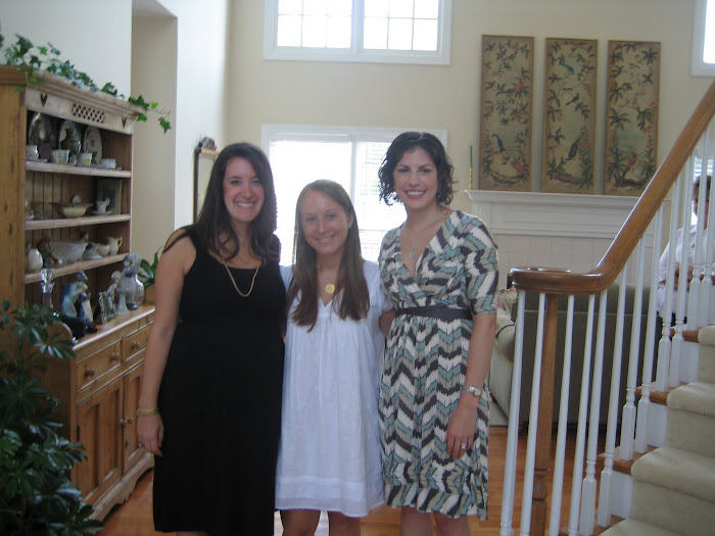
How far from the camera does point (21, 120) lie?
2658mm

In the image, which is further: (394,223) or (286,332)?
(394,223)

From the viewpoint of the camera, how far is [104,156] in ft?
12.7

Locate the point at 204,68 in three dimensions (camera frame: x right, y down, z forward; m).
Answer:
(-1.37, -1.79, 6.55)

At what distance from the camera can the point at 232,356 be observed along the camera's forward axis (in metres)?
2.08

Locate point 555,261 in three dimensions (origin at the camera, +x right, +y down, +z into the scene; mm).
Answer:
(2053, -64, 7566)

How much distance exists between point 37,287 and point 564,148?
18.7ft

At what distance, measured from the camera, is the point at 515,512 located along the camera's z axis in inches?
134

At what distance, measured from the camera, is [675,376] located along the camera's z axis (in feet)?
8.41

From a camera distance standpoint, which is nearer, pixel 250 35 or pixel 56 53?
pixel 56 53

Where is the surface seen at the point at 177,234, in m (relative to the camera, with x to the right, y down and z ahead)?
(-0.53, -0.10, 2.12)

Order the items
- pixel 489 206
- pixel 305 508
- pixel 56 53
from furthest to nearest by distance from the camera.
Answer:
1. pixel 489 206
2. pixel 56 53
3. pixel 305 508

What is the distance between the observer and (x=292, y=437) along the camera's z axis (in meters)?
2.07

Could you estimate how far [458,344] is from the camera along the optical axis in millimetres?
2037

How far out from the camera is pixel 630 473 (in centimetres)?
237

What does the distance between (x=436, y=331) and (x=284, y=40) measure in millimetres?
6262

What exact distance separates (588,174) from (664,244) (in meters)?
1.18

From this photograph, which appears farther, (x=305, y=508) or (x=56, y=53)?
(x=56, y=53)

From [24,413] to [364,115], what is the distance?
5.86m

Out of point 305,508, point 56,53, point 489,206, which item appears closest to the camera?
point 305,508

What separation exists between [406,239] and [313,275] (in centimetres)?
29

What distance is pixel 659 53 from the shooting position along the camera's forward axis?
7551 millimetres

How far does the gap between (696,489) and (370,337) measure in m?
1.11
